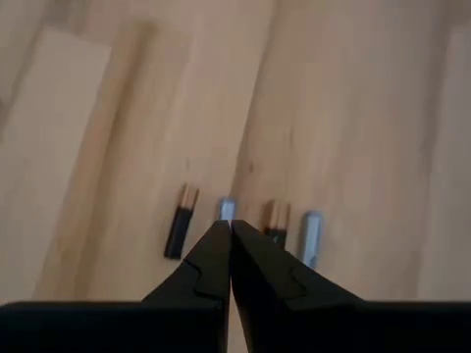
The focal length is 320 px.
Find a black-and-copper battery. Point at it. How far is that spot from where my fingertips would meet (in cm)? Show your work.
Where the fingertips would meet: pixel (228, 235), depth ~ 11.0 cm
Black-and-copper battery: pixel (188, 197), depth ~ 19.0 cm
Forward = object depth - fingertip depth = 19.0 - 11.0 = 8.0 cm
Right of the fingertips ~ -1.6 cm
Down from the fingertips ~ -0.8 cm
Total distance = sqrt(forward**2 + right**2 + down**2) = sqrt(8.0**2 + (-1.6)**2 + (-0.8)**2) = 8.2 cm
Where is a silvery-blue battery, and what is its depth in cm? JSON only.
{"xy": [312, 219], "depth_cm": 19.8}
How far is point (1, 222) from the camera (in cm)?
17.1
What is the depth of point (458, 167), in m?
0.226
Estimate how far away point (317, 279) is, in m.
0.066
